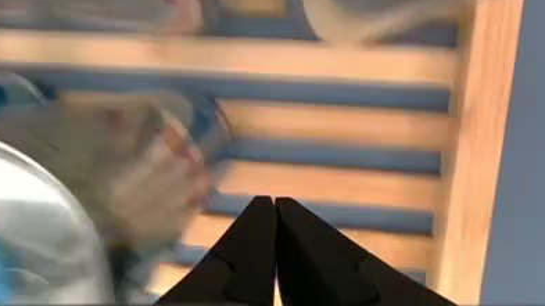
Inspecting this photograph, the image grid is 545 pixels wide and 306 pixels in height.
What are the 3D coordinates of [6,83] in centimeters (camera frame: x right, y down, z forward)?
(-12.7, -3.3, 20.1)

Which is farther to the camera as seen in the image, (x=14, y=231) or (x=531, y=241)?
(x=531, y=241)

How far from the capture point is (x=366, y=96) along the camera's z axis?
0.210 m

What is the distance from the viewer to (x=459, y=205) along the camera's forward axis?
0.665 feet

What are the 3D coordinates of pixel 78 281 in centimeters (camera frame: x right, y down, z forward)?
(-3.9, 2.6, 8.6)

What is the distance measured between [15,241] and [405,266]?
17.9cm

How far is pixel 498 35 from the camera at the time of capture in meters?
0.189

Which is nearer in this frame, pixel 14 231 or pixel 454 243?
pixel 14 231

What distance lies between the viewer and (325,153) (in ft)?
0.709

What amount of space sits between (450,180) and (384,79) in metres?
0.053

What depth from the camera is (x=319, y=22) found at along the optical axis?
0.199 m

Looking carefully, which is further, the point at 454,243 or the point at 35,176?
the point at 454,243

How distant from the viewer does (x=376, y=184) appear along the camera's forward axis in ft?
0.702

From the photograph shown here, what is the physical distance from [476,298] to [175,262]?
0.465ft

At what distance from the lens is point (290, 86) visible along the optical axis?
0.209 m

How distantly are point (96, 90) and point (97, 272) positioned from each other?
0.145 metres

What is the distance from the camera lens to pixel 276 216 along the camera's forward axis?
0.093 metres

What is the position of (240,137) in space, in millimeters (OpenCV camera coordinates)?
(-16, -7, 214)

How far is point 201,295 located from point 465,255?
174mm

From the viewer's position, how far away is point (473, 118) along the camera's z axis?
0.196 meters
